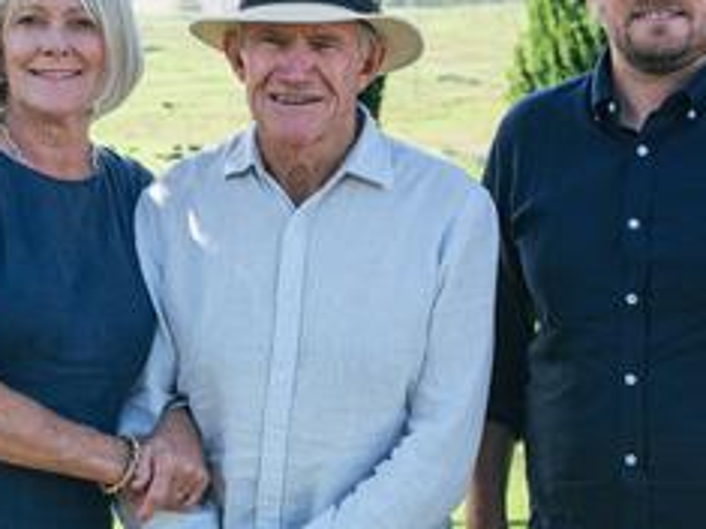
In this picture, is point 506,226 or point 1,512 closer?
point 1,512

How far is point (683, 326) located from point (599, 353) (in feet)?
0.56

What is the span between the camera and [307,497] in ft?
11.9

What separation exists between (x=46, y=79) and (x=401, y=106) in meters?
76.5

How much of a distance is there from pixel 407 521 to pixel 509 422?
0.68 metres

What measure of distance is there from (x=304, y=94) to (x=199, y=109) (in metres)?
73.5

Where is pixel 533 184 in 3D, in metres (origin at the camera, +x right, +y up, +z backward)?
(0.36, 0.16, -4.06)

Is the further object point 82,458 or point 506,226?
point 506,226

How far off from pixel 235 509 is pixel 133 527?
19 cm

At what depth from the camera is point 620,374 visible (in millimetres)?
3876

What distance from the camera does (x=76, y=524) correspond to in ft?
11.8

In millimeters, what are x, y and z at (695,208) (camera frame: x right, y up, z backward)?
(638, 104, -3840)

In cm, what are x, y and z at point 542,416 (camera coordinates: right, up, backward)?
(37, -30, -403)

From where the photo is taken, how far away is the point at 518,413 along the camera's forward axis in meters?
4.19

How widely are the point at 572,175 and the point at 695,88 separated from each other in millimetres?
285

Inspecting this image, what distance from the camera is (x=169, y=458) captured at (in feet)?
11.5

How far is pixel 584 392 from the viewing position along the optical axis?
3928 mm

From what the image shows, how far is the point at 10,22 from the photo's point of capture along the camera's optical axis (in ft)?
11.7

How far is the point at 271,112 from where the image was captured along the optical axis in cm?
367

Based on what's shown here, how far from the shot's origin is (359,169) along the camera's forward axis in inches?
144
